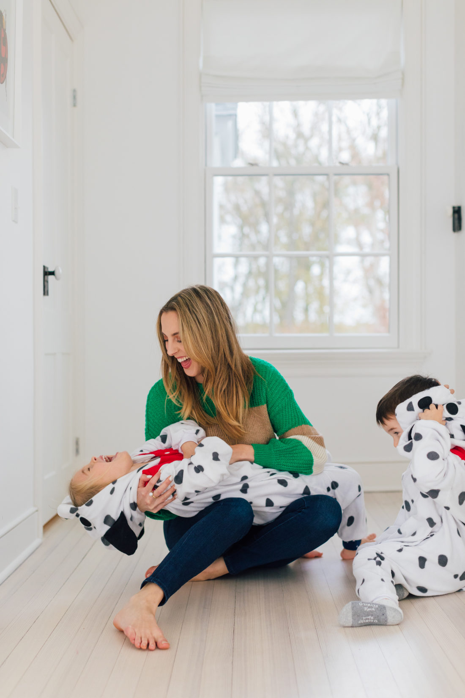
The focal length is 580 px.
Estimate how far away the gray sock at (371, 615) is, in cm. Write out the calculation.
Edge pixels: (339, 613), (402, 613)
Real span: about 15.5 cm
Span in the image = 402 - 339 = 63 px
Depth = focal length * real span / span in the image = 580 * 15.5 / 63 = 142.7 cm
